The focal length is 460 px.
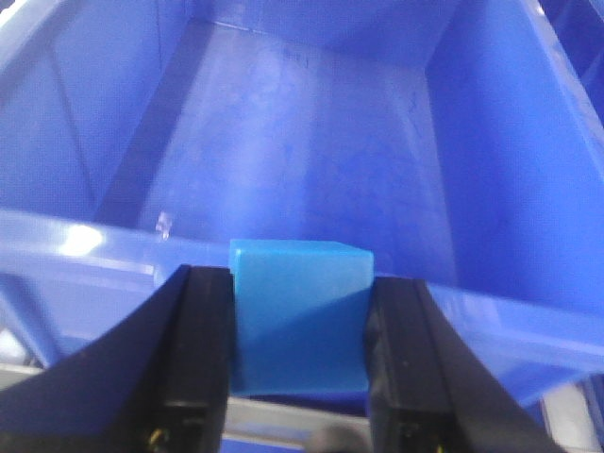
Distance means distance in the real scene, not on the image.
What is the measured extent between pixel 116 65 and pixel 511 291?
0.343m

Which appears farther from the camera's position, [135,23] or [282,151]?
[282,151]

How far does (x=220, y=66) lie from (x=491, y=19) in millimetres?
286

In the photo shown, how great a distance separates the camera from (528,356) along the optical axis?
19.8 centimetres

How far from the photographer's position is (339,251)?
0.362ft

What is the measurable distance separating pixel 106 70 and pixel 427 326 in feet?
1.097

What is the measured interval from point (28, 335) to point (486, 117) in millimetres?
388

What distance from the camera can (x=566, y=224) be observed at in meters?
0.288

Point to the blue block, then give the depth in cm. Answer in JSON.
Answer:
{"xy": [300, 316], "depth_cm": 11.0}

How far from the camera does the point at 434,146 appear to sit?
1.692ft

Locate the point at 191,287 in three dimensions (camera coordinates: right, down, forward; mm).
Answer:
(-22, 18, 101)

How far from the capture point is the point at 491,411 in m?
0.068

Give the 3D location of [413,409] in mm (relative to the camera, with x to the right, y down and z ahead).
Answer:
(18, 31, 70)

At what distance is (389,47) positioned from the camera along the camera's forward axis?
591 mm

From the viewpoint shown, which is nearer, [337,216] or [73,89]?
[73,89]

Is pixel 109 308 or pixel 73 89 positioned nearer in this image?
pixel 109 308

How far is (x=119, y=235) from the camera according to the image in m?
0.187

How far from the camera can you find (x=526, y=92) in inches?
14.34
